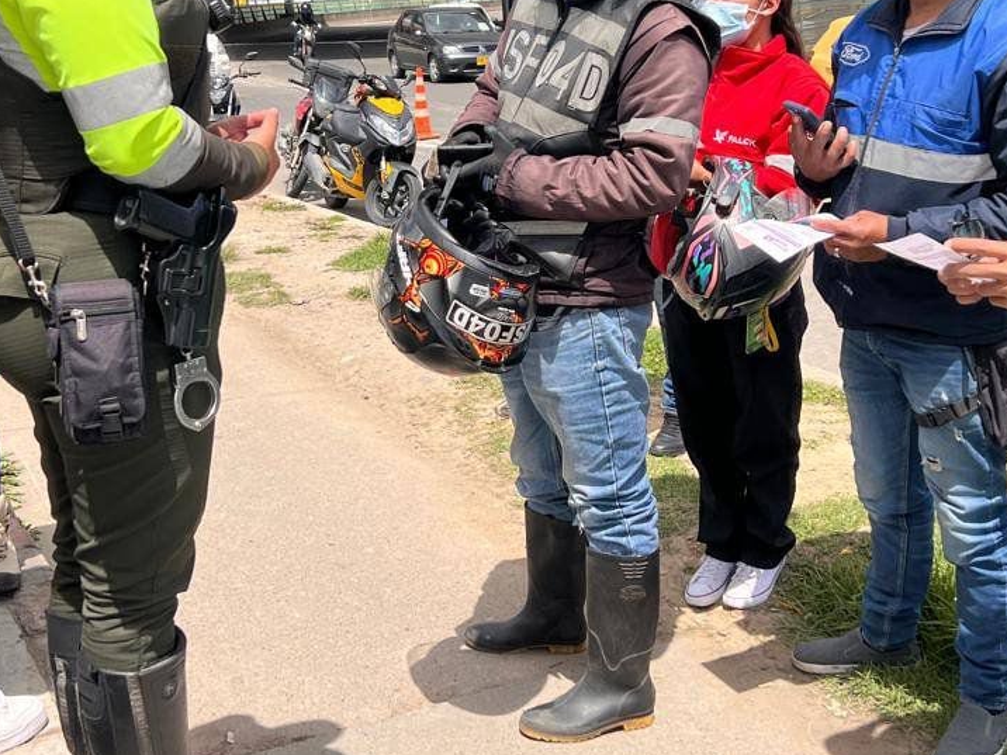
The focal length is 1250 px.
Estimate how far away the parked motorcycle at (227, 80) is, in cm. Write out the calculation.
Edges: (216, 33), (223, 118)
True size ≈ 35.9 cm
Size in pixels = √((223 - 216)² + (118 - 33)²) = 85 px
Depth = focal length × true size / size in pixels = 1250 × 35.9 / 85 = 527.9 cm
